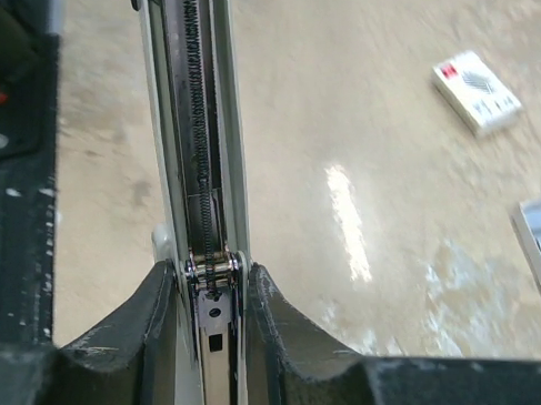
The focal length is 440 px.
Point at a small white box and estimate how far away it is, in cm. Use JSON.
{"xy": [476, 92], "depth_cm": 28.5}
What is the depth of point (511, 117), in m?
0.28
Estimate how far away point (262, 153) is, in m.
0.32
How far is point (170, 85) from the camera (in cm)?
10.9
